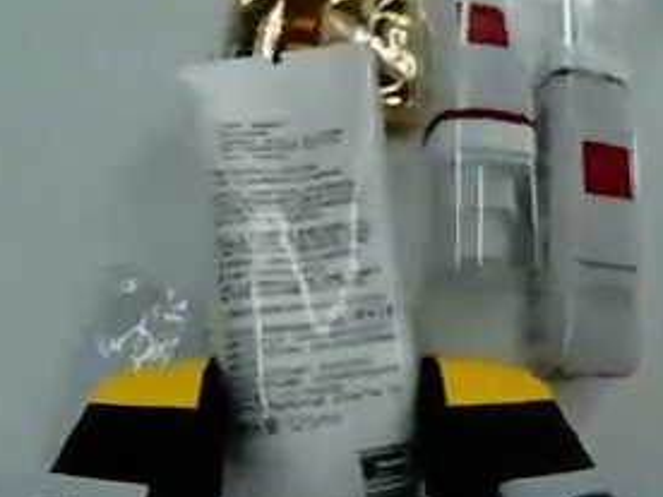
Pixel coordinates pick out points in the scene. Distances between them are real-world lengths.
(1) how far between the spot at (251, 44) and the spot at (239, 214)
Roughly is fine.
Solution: 69 millimetres
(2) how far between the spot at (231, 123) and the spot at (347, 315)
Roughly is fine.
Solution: 60 millimetres
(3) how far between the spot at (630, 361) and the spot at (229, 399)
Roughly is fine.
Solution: 95 millimetres
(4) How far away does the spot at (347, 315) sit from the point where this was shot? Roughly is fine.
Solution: 110 millimetres
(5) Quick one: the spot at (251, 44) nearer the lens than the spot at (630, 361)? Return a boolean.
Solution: False
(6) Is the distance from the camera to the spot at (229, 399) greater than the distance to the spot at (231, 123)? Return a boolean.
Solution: False
